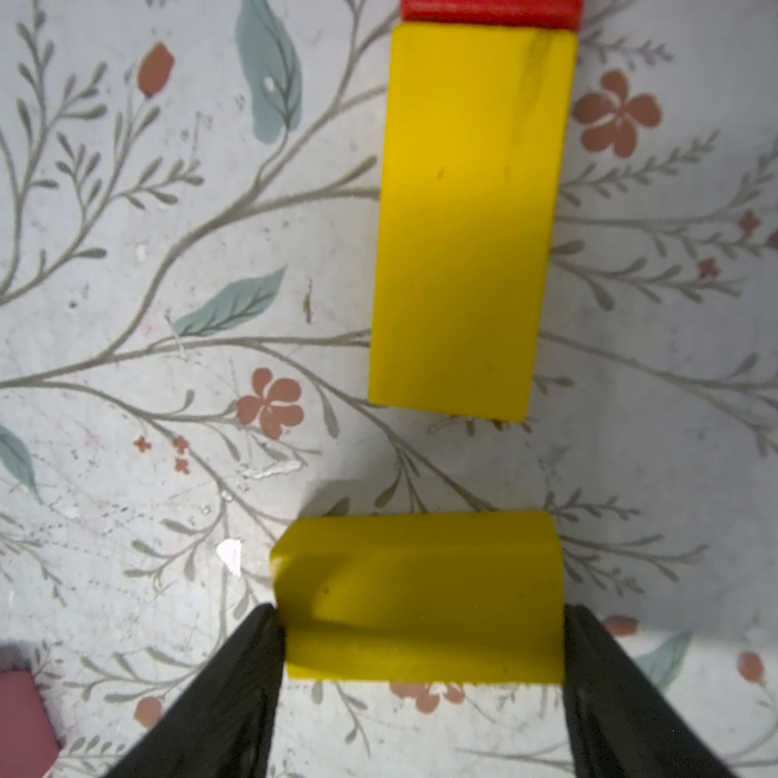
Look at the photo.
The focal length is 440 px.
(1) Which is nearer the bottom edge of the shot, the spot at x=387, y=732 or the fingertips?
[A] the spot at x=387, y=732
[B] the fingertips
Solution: A
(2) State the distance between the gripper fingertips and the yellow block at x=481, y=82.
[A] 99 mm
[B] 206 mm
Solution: A
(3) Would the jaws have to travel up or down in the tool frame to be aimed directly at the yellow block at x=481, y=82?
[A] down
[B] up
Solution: B
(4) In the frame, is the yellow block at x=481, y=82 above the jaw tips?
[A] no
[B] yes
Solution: B
